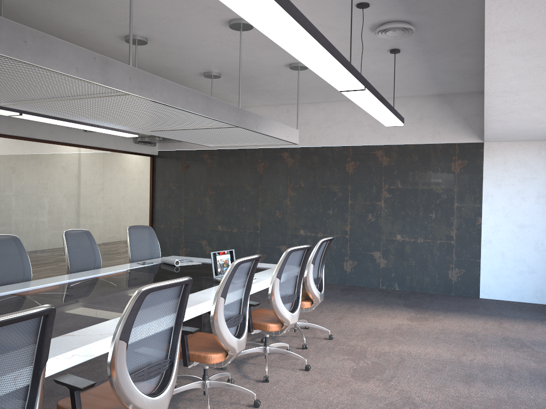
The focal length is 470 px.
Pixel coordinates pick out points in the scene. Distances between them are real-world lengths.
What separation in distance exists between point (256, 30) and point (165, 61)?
1752 millimetres

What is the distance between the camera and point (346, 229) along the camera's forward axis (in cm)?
861

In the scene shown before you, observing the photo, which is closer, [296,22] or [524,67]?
[296,22]

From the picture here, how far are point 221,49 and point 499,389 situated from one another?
460 cm

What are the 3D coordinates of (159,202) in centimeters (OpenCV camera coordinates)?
(-248, -4, 1031)

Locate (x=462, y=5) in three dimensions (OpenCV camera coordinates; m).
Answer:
(1.71, -1.80, 4.26)

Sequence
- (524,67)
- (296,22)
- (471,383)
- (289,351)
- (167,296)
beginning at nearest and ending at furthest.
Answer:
1. (296,22)
2. (167,296)
3. (524,67)
4. (471,383)
5. (289,351)

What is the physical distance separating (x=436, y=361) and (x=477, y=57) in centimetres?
366

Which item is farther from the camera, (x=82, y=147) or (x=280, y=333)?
(x=82, y=147)

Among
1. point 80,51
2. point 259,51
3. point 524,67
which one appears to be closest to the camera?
point 80,51

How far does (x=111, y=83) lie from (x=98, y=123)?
72.7 inches

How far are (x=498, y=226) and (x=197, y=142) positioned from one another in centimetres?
493

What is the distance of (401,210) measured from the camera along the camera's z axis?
8209 mm

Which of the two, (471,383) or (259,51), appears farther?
(259,51)

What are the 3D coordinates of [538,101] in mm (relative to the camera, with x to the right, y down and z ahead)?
(2514, -973, 4482)

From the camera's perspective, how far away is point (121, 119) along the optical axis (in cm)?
460

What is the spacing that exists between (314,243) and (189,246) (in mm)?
2787

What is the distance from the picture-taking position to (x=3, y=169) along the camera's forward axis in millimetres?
7156

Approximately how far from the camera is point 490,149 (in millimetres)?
7628

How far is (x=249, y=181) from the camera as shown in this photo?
9408 mm

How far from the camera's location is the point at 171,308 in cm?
261

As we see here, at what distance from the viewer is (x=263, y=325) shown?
4.19 m

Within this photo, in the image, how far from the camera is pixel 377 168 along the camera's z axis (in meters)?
8.37
